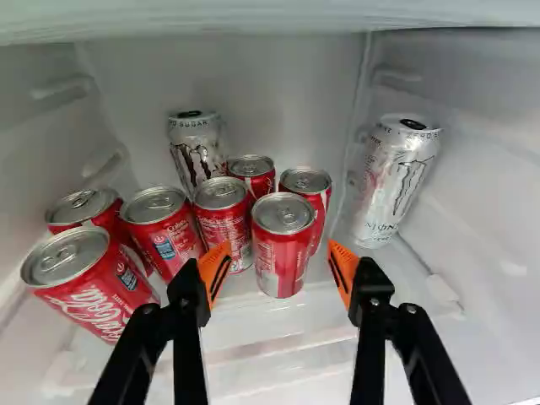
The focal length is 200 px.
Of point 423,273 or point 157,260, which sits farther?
point 423,273

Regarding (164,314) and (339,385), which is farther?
(339,385)

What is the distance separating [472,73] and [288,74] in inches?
8.38

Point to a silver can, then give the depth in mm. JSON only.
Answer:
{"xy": [196, 151], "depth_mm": 217}

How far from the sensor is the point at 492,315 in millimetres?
178

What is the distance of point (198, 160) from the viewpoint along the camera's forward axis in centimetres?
22.4

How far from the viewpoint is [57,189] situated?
192 millimetres

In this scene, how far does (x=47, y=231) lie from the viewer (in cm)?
17.5

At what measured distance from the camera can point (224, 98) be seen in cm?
29.6

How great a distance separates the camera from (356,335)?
192 mm

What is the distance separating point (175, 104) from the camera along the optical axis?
28.9 centimetres

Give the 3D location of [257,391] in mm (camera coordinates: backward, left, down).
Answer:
(-165, 17, 151)

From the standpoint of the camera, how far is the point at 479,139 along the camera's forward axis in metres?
0.170

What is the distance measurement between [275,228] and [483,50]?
8.72 inches

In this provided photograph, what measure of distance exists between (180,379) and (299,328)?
0.452 ft

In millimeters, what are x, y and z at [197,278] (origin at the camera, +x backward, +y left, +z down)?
(-122, 50, 42)

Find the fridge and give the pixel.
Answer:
(212, 346)

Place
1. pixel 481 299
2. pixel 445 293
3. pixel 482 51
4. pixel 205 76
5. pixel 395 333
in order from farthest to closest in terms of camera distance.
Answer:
1. pixel 205 76
2. pixel 445 293
3. pixel 481 299
4. pixel 482 51
5. pixel 395 333

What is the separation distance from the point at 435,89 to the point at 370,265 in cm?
20.1

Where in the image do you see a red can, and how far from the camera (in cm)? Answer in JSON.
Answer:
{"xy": [283, 248], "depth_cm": 16.3}
